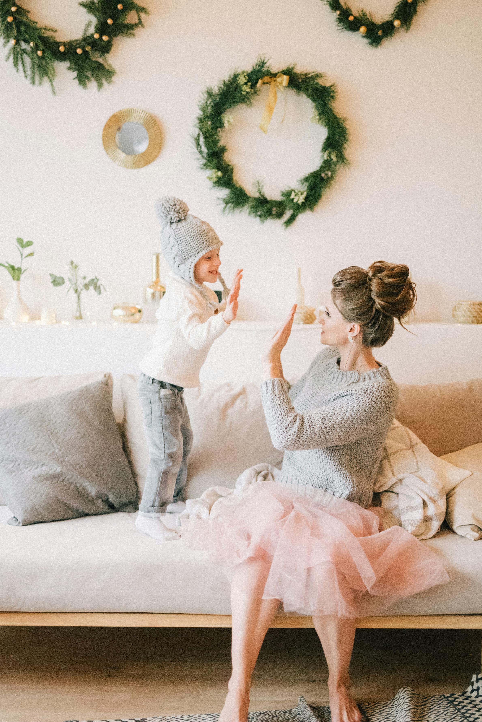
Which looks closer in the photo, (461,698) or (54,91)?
(461,698)

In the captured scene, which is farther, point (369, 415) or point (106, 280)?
point (106, 280)

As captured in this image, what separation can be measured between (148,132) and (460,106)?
1383mm

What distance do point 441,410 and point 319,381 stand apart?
542mm

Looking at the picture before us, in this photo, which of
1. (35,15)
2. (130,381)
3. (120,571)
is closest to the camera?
(120,571)

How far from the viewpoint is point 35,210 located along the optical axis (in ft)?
9.49

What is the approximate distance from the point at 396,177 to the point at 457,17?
0.72 metres

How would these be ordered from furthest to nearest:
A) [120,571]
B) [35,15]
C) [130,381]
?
[35,15] → [130,381] → [120,571]

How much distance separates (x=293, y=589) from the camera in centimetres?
158

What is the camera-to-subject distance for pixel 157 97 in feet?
9.28

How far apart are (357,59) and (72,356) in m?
1.79

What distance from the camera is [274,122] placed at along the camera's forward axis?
2.85 m

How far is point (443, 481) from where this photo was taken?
1.95 metres

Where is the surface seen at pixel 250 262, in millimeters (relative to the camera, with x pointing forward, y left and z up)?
(2894, -43, 446)

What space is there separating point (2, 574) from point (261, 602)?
2.33 ft

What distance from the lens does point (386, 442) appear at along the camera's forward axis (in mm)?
2049

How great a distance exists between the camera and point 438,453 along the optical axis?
2.21 meters

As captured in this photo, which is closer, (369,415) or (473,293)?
(369,415)

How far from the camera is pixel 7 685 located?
1835 mm

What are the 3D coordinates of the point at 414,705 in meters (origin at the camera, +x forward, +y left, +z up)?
(1.70, -0.46, -0.92)

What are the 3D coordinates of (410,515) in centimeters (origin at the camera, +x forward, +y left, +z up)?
(187, -50, -45)

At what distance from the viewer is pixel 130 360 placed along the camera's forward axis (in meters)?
2.65

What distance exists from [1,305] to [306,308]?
4.58ft
